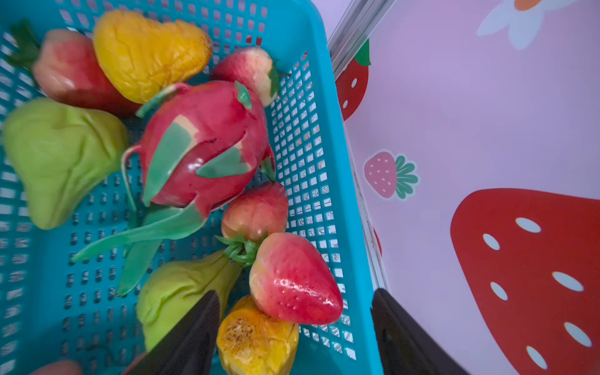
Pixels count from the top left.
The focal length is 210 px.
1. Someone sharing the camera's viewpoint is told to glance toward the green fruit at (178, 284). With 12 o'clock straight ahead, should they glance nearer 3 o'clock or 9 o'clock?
9 o'clock
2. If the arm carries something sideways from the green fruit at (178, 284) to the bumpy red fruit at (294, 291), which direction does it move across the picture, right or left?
right
